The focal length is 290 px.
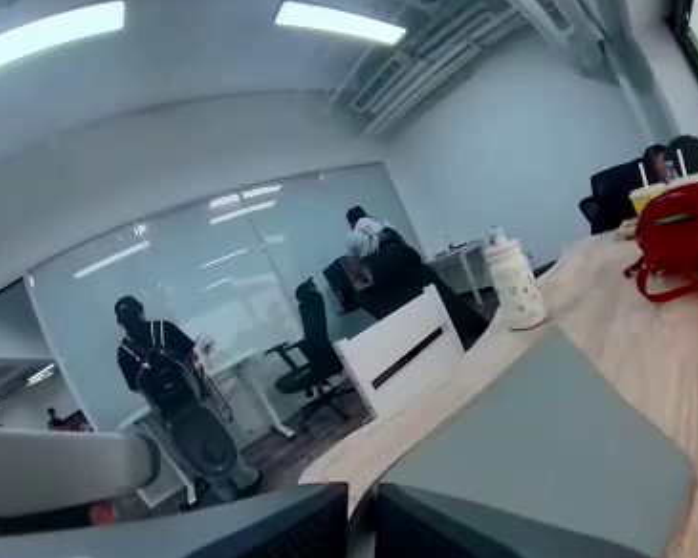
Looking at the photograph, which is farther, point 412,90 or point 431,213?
point 431,213

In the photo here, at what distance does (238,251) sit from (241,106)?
174.1 centimetres

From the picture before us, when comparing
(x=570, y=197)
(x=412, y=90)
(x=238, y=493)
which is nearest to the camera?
(x=238, y=493)

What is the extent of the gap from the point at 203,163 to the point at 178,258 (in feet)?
3.345

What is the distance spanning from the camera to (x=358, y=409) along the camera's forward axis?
208.6cm

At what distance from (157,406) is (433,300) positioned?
1648 millimetres

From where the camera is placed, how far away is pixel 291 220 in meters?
3.192

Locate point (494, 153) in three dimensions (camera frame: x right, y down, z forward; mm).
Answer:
(1614, -1483, 3047)

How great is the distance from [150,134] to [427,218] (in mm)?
3459

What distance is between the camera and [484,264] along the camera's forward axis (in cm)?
361.4

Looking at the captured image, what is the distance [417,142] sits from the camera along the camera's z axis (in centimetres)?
376.3

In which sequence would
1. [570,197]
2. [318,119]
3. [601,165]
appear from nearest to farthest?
1. [601,165]
2. [570,197]
3. [318,119]

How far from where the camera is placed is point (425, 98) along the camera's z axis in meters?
3.460

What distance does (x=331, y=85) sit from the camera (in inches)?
133.45

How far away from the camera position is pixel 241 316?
2660 millimetres

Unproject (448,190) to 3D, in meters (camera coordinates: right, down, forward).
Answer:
(1.269, -1.186, 3.655)

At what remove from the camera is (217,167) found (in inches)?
111.93

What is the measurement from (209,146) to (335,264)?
5.980ft

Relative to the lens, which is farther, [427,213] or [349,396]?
[427,213]

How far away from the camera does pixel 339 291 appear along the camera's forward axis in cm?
294.2

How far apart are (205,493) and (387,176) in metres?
4.241

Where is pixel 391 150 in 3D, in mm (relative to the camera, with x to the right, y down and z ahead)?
(588, -1890, 4134)

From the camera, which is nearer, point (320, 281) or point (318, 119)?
point (320, 281)
